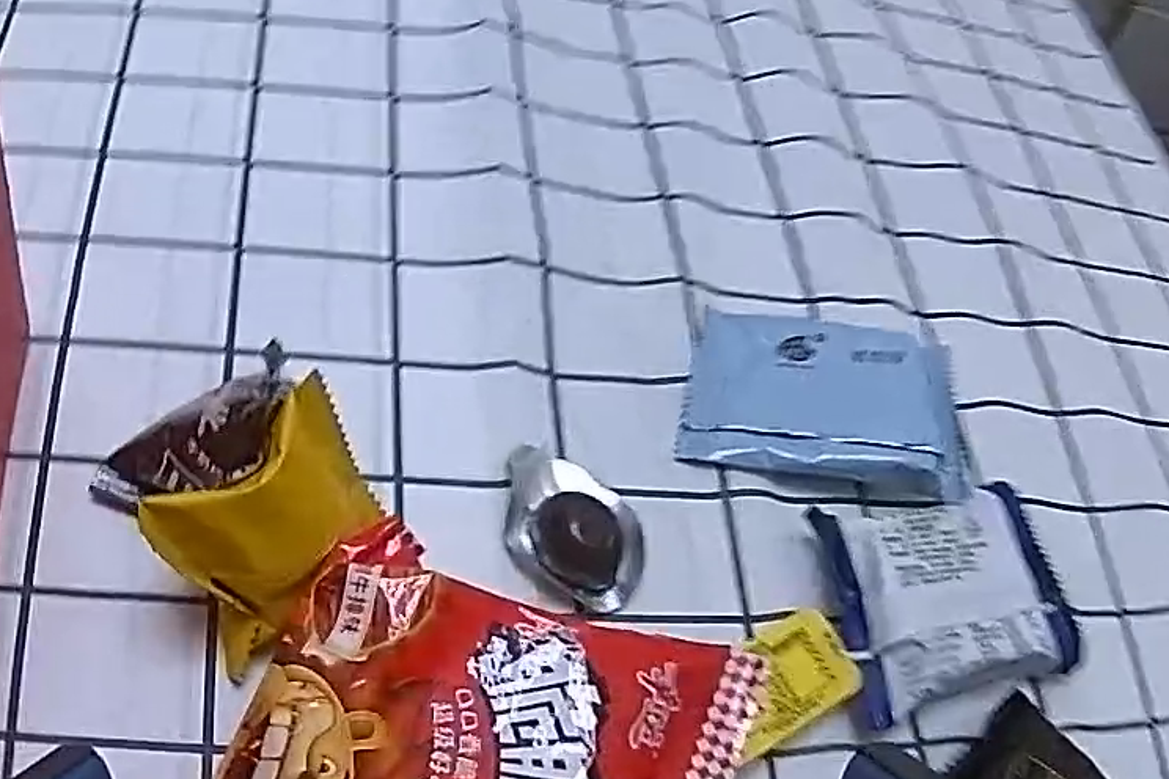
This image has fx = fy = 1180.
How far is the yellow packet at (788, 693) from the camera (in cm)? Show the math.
Real span ≈ 2.7 cm
Edge pixels: (752, 637), (808, 724)
Apparent span = √((808 − 752)² + (724 − 637)²) = 103 px
Distance from the camera = focal length × real span ÷ apparent span = 1180 × 2.7 ÷ 103 = 30.9 cm
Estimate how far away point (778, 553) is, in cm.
32.6
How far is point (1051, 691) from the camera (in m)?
0.319
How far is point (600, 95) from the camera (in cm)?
41.5
